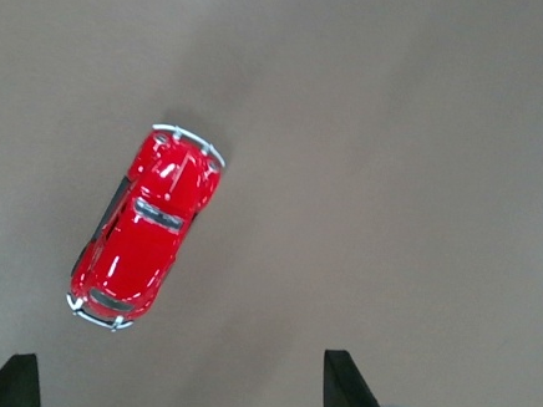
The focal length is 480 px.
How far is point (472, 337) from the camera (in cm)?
31.9
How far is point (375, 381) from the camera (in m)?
0.32
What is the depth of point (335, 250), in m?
0.29
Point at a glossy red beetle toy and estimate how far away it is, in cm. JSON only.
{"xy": [120, 270], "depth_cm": 24.3}
